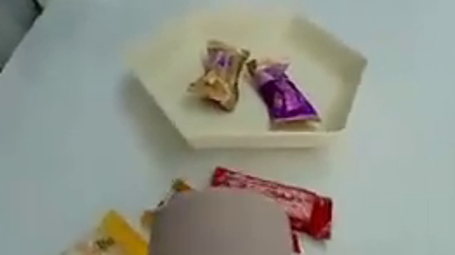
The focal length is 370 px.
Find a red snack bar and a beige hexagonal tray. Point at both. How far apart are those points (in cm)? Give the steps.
Red snack bar: pixel (308, 207), depth ≈ 24.2 cm
Beige hexagonal tray: pixel (327, 68), depth ≈ 35.5 cm
Offset across the image ≈ 13.3 cm
Depth offset = 35.5 - 24.2 = 11.3 cm
Straight-line distance = √(offset across the image² + depth offset²) = √(13.3² + 11.3²) = 17.5 cm
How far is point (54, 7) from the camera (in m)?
0.48
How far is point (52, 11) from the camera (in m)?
0.47
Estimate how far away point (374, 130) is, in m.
0.31
